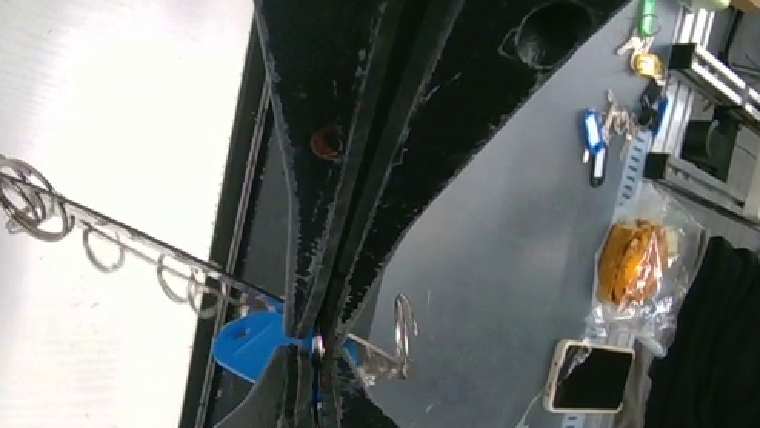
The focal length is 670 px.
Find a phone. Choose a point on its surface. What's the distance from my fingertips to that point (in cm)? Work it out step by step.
Where the fingertips would meet: at (318, 361), depth ≈ 14.9 cm
Phone: at (591, 365), depth ≈ 75.0 cm
Ahead = object depth − fingertip depth = 75.0 − 14.9 = 60.1 cm
Right of the fingertips ≈ 30.1 cm
Down from the fingertips ≈ 8.0 cm
Straight-line distance = √(ahead² + right² + down²) = √(60.1² + 30.1² + 8.0²) = 67.7 cm
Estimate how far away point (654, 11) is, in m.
0.716
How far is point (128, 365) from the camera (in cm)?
41.6
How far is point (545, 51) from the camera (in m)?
0.078
